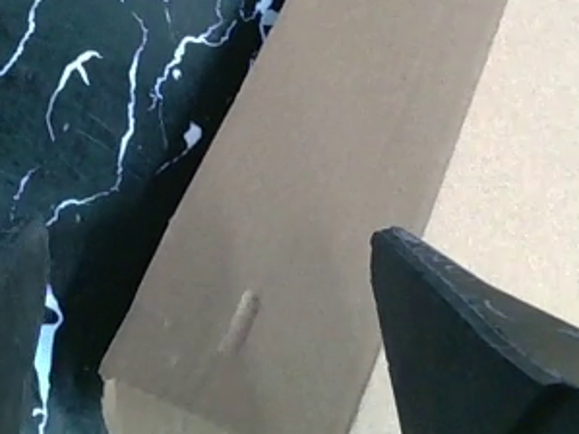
Which is nearest the camera out of the spot at pixel (461, 365) and the spot at pixel (159, 248)?
Answer: The spot at pixel (461, 365)
How far away does the spot at pixel (537, 92) sit from the point where this was shot?
Answer: Approximately 21.1 cm
I want to know how far the spot at pixel (303, 74) is from the camera.
Answer: Approximately 20.8 cm
Say the depth of the spot at pixel (60, 2).
Answer: Approximately 19.4 cm
Estimate the camera's range to the spot at pixel (442, 24).
Answer: Approximately 20.4 cm
Estimate the true distance between the spot at pixel (159, 248) and the spot at pixel (90, 272).
Answer: Approximately 2.0 cm
Estimate the distance between the camera and the spot at pixel (90, 272).
Answer: Approximately 19.7 cm
